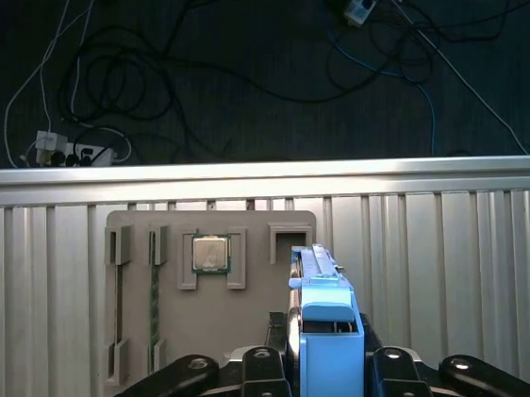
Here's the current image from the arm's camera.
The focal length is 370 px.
Operator: To put the processor chip at the power strip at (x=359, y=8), which way in the frame must it move? Answer with up or down.
Robot: up
Operator: Taking the power strip as reference, does the processor chip lie to the right or left of it in the picture?
Robot: left
Operator: Okay, so there's the power strip. Is the processor chip closer to the camera than that, or farther?
Robot: closer
Operator: The gripper's maximum opening is 0.05 m. Is the processor chip too wide to go between the fingers?
Robot: No
